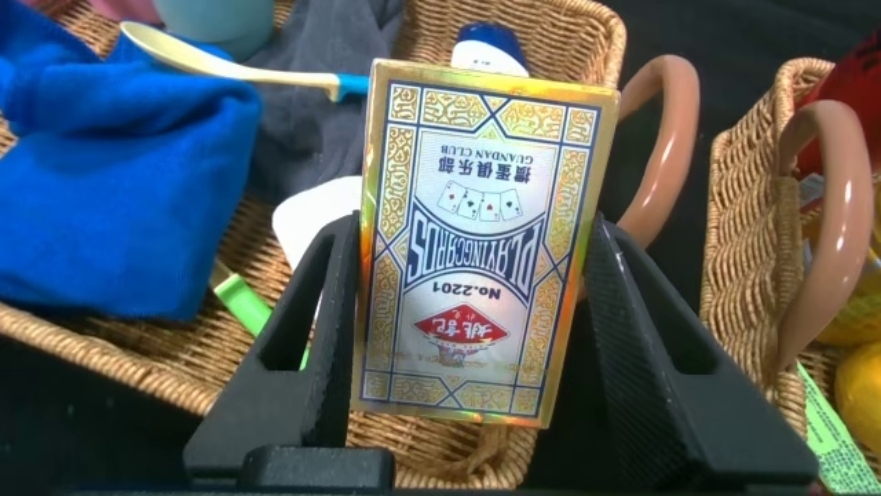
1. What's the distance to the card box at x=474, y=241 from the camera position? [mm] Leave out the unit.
123
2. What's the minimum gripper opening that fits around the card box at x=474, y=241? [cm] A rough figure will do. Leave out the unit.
6
